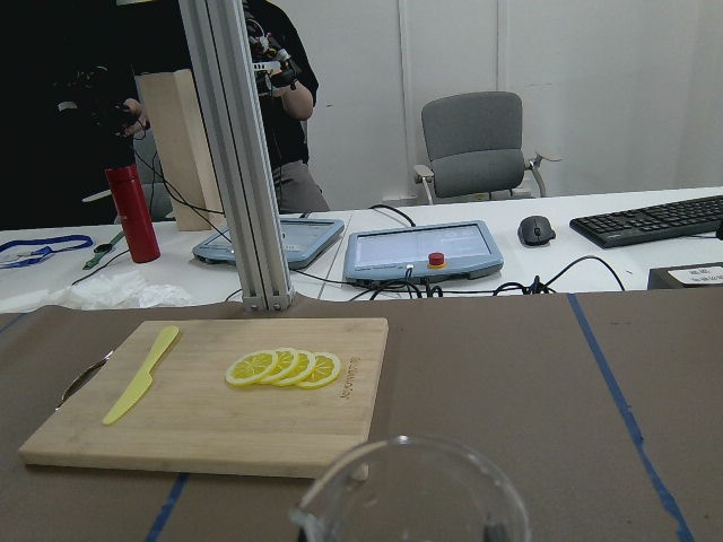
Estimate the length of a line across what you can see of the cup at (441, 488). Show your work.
True size ≈ 16.5 cm
Edge pixels: (310, 488), (514, 488)
Size in the image = 514 - 310 = 204 px
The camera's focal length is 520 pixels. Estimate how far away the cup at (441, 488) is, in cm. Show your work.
Depth = focal length · true size / size in the image = 520 · 16.5 / 204 = 42.1 cm
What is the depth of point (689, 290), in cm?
65.9
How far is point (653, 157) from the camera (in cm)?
246.0
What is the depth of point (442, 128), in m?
2.25
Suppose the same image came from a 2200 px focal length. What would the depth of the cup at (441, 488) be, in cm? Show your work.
Depth = focal length · true size / size in the image = 2200 · 16.5 / 204 = 177.9 cm
